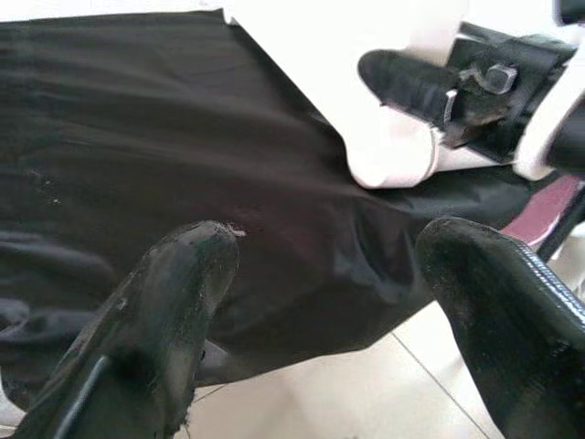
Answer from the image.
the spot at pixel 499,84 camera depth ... 17.1 centimetres.
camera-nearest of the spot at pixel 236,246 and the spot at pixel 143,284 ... The spot at pixel 143,284.
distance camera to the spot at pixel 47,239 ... 23.1 centimetres.
